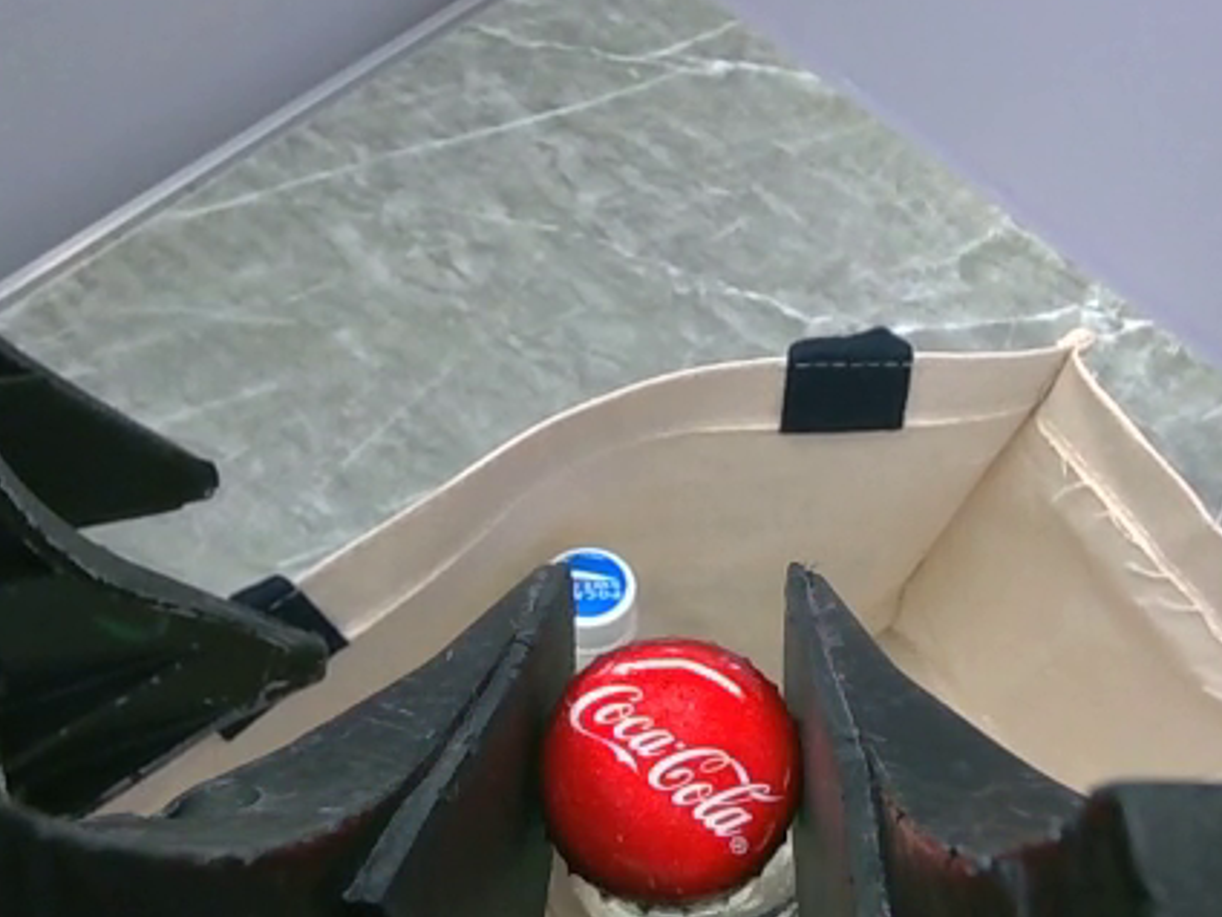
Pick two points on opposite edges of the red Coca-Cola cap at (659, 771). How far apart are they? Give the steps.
Real size ~ 1.8 cm
Edge pixels: (543, 771), (796, 771)
Apparent size = 796 - 543 = 253 px
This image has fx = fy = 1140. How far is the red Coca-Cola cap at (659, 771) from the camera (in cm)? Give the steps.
Distance from the camera = focal length * real size / apparent size = 1140 * 1.8 / 253 = 8.1 cm
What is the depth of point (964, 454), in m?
0.372
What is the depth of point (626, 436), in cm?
32.4
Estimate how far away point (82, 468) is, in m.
0.316
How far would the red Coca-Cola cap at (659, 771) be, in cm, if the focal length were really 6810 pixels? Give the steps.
Distance from the camera = focal length * real size / apparent size = 6810 * 1.8 / 253 = 48.5 cm
